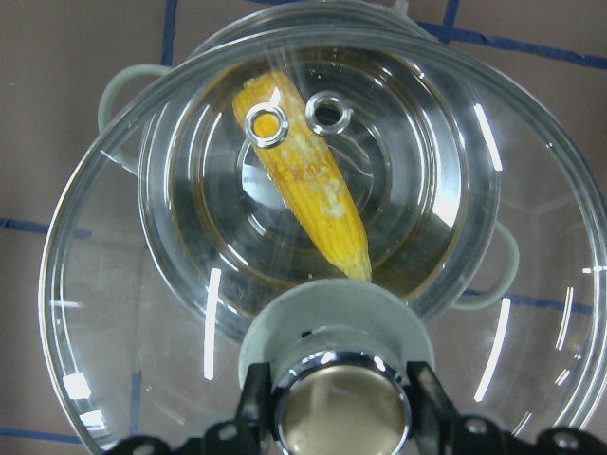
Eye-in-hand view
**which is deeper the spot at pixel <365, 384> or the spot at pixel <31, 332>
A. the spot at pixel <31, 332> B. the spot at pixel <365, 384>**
A. the spot at pixel <31, 332>

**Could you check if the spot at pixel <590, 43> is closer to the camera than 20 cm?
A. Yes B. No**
B. No

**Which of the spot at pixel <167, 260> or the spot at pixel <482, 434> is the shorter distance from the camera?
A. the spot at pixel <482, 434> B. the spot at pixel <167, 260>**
A. the spot at pixel <482, 434>

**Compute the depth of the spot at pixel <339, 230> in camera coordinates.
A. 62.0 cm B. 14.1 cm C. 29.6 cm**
C. 29.6 cm

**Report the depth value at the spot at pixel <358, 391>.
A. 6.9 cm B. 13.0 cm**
B. 13.0 cm

